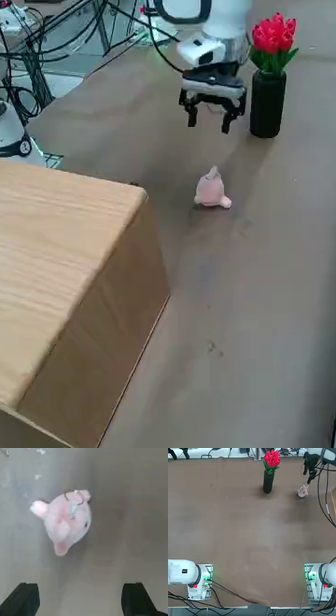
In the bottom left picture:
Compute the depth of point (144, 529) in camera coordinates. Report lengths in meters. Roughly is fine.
Roughly 0.37 meters from the viewpoint.
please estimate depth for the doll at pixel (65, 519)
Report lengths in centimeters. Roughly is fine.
Close to 27 centimeters.
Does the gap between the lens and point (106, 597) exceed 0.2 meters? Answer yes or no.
yes
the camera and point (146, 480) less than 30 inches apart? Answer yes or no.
yes
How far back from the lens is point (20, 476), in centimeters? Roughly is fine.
The camera is 33 centimeters from point (20, 476).
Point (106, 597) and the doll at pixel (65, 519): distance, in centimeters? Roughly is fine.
Best guess: 19 centimeters.
